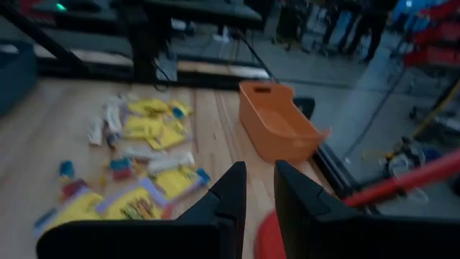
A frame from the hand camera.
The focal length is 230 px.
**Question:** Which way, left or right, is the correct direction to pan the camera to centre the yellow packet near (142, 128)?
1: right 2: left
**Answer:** 2

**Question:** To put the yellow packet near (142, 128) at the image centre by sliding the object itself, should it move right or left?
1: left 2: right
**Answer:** 2

